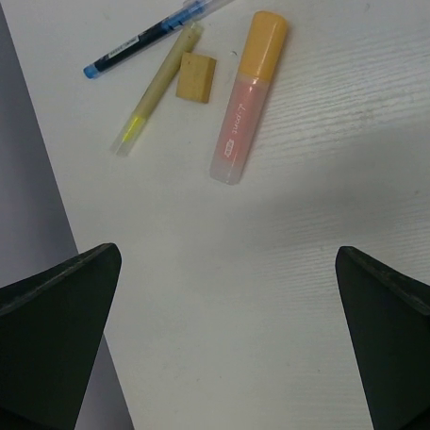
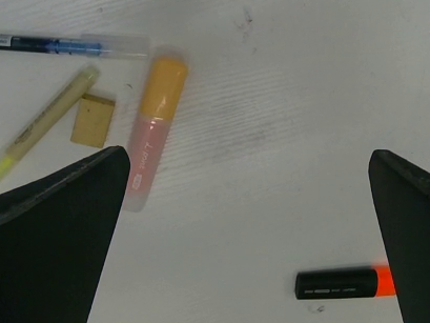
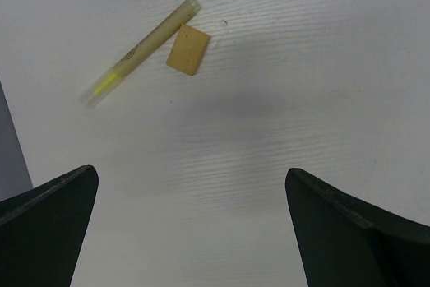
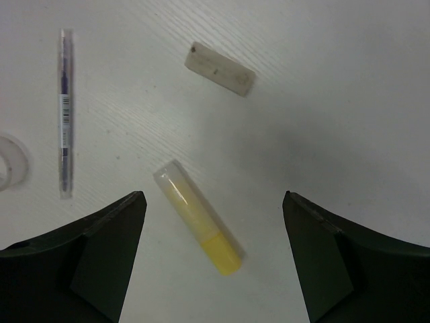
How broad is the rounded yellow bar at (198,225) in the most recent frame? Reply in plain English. To grasp the rounded yellow bar at (198,225) in the most recent frame, the gripper must open about 1.1 inches.
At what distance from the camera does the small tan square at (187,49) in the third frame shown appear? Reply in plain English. From the lens, the small tan square at (187,49) in the third frame shown is about 9.2 inches away.
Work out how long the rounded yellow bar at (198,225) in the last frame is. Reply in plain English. The estimate for the length of the rounded yellow bar at (198,225) in the last frame is 4.6 inches.
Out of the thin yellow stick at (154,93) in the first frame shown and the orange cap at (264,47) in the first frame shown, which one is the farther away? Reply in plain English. Comparing the orange cap at (264,47) in the first frame shown and the thin yellow stick at (154,93) in the first frame shown, the more distant object is the thin yellow stick.
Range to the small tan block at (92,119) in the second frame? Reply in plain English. From where the picture was taken, the small tan block at (92,119) in the second frame is about 10.9 inches away.
